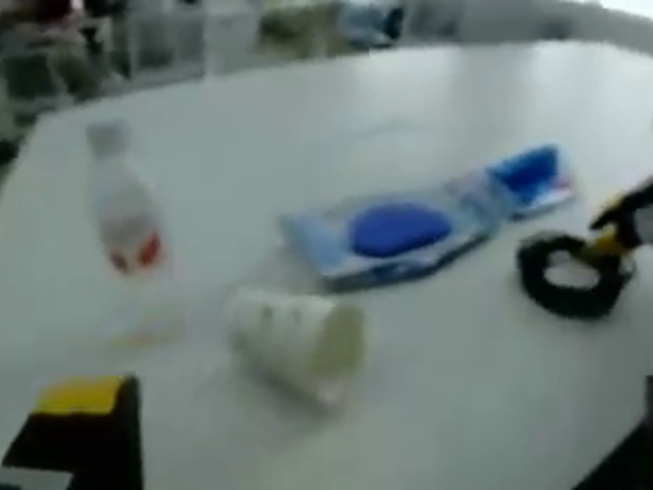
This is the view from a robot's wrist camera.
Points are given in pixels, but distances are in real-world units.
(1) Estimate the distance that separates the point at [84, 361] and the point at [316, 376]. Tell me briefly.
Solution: The distance is about 20.7 centimeters.
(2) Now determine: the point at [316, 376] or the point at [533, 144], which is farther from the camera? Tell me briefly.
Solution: the point at [533, 144]
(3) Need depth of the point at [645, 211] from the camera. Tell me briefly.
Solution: I'd estimate 30.3 centimeters.
